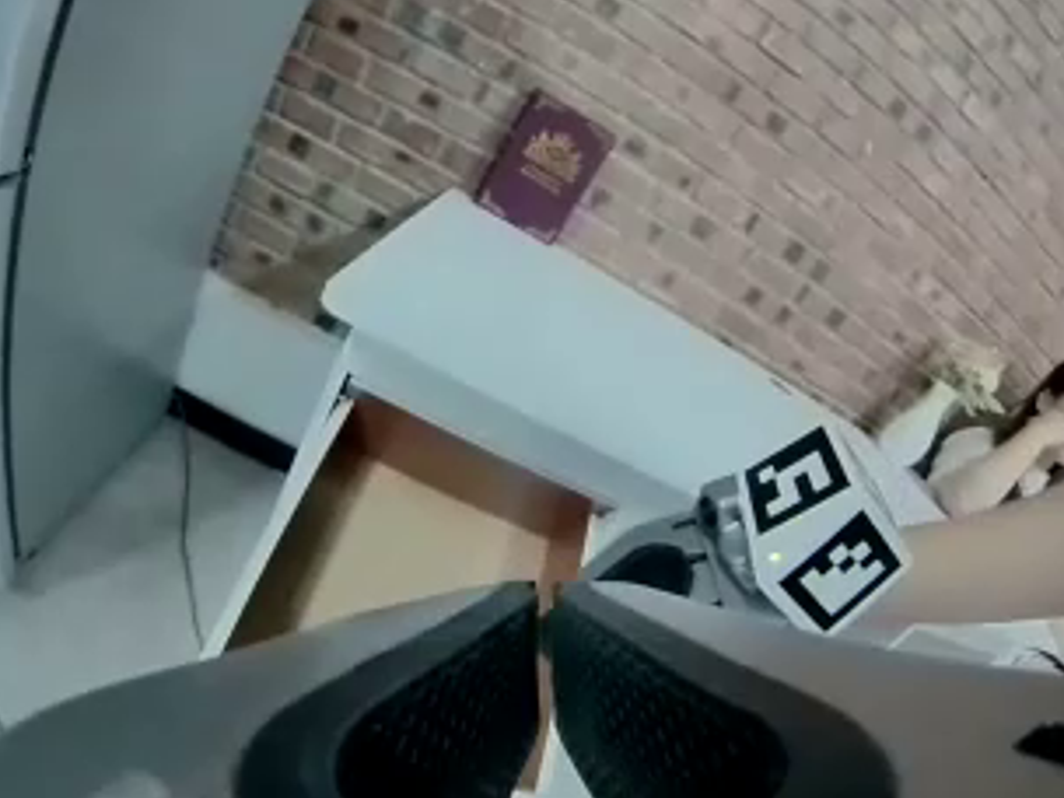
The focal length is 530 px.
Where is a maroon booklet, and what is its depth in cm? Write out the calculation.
Pixel: (544, 169)
Edge pixels: (502, 143), (587, 192)
Size in pixels = √((587 - 502)² + (192 - 143)²) = 98 px
True size ≈ 16.0 cm
Depth = focal length × true size / size in pixels = 530 × 16.0 / 98 = 86.5 cm
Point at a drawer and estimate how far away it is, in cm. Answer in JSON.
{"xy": [400, 530], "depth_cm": 54.0}
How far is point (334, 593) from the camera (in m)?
0.468
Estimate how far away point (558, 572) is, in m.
0.542
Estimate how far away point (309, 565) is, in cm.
47.1
